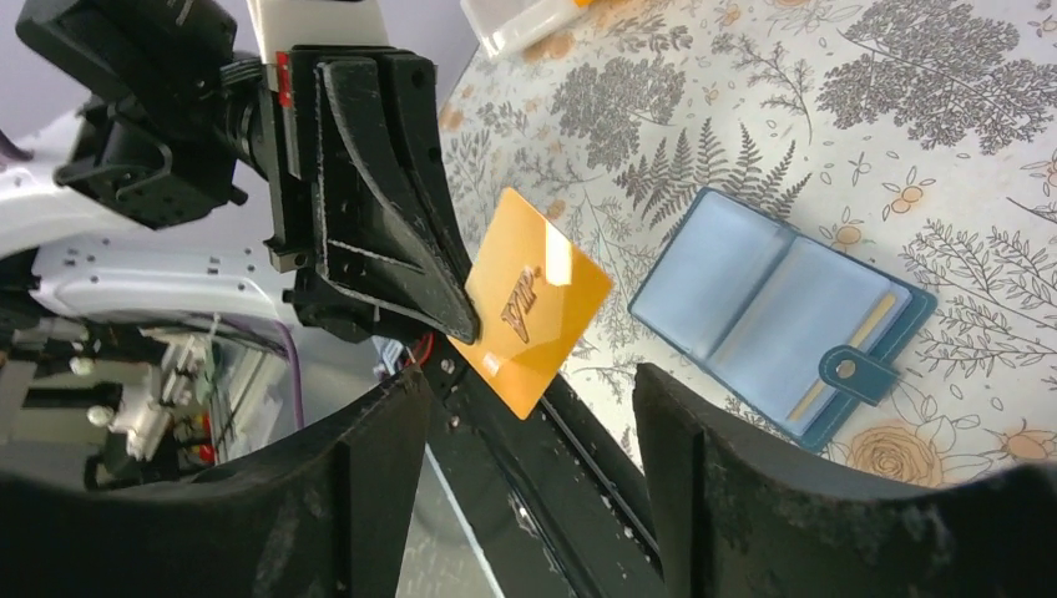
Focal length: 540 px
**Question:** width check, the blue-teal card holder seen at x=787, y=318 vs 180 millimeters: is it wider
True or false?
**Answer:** false

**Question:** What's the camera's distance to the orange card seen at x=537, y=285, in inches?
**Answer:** 7.6

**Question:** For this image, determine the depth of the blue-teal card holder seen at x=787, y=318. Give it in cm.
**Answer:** 31.0

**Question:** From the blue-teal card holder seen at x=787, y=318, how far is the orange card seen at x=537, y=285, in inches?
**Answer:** 7.3

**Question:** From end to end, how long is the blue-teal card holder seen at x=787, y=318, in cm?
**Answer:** 15.3

